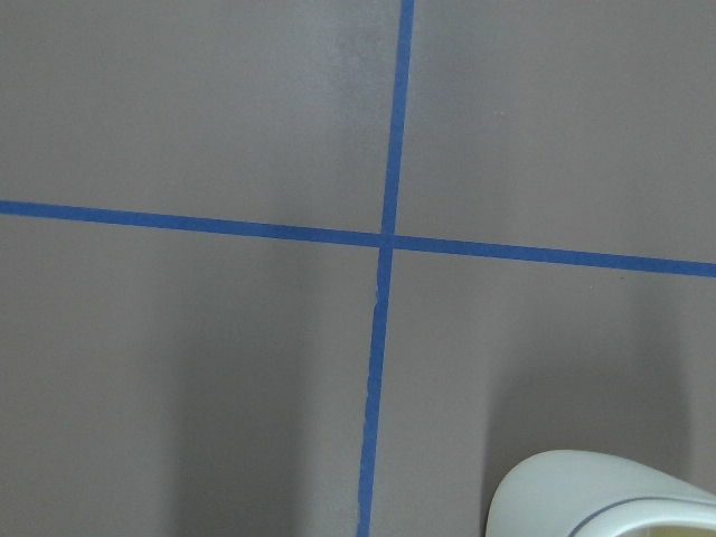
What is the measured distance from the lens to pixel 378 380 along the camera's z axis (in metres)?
0.367

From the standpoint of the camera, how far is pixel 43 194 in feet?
1.241

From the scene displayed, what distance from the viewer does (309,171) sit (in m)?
0.381

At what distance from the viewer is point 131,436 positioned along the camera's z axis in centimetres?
36.2

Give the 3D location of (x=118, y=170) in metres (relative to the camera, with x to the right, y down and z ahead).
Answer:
(-0.177, -0.071, 0.380)

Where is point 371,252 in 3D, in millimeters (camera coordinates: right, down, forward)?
(9, -11, 376)

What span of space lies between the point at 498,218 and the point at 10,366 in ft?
1.199

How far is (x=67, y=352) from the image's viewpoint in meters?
0.367

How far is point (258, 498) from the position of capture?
359mm

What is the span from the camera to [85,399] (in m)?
0.364

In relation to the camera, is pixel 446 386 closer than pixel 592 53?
Yes

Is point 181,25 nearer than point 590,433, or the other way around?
point 590,433

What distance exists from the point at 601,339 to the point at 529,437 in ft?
0.286

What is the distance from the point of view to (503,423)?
0.364 meters

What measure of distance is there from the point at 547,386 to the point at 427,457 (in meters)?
0.098

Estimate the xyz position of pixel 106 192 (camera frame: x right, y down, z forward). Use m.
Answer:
(-0.185, -0.054, 0.379)

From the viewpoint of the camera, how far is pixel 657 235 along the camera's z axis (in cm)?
37.8

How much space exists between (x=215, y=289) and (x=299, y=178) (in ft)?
0.331

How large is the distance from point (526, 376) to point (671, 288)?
0.125 m

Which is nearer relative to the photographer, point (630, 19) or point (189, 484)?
point (189, 484)

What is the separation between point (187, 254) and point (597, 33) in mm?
351
